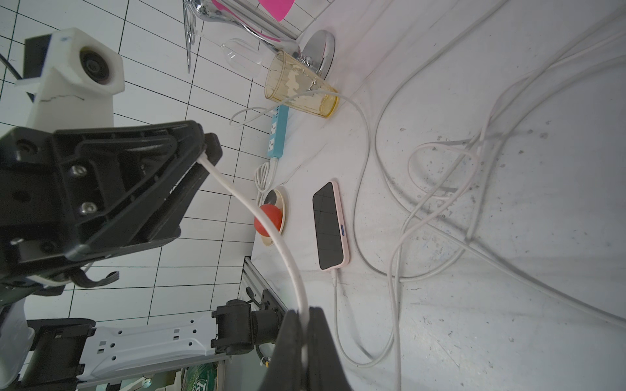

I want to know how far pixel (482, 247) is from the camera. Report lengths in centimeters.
Pixel (482, 247) sits about 22.0cm away.
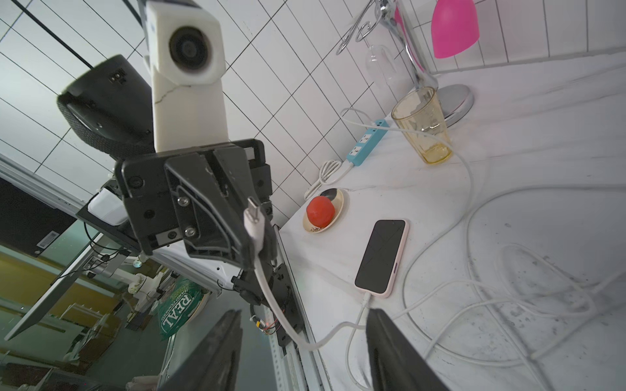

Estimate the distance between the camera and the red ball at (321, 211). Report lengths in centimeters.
59.5cm or so.
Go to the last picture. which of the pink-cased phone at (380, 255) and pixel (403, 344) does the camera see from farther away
It's the pink-cased phone at (380, 255).
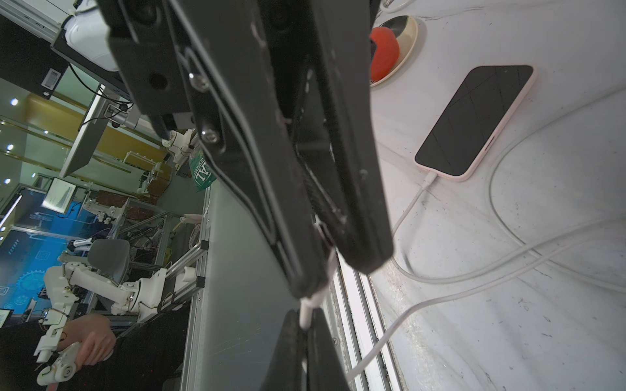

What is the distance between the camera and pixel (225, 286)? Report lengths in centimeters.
It's roughly 58.1cm from the lens.
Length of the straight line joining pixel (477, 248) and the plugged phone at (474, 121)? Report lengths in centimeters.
Straight line: 15.2cm.
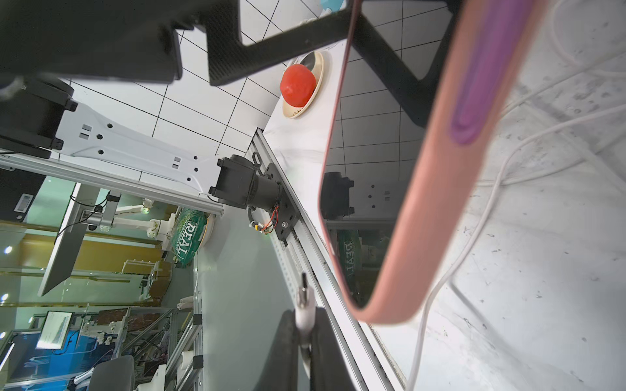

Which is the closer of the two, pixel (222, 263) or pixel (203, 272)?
Pixel (222, 263) is in front.
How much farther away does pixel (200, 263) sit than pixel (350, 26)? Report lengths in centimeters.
Around 75.9cm, I think.
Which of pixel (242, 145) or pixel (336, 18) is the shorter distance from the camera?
I'd say pixel (336, 18).
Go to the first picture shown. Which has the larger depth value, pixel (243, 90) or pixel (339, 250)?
The farther one is pixel (243, 90).
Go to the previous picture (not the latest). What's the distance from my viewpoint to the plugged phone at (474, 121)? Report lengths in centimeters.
28.4cm, roughly.
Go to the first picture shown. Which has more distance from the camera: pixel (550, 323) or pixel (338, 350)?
Pixel (338, 350) is more distant.
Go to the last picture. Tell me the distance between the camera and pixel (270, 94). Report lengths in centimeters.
Depth: 68.2cm.
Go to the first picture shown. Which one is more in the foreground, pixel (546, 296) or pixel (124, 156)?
It looks like pixel (124, 156) is nearer.
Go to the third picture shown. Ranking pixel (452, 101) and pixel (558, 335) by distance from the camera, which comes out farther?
The more distant is pixel (452, 101).
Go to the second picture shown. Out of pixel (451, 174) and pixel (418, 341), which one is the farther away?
Pixel (451, 174), it's more distant.
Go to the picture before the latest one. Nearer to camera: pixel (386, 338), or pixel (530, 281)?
It's pixel (530, 281).
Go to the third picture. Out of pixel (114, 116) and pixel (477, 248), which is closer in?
Pixel (477, 248), by the look of it.
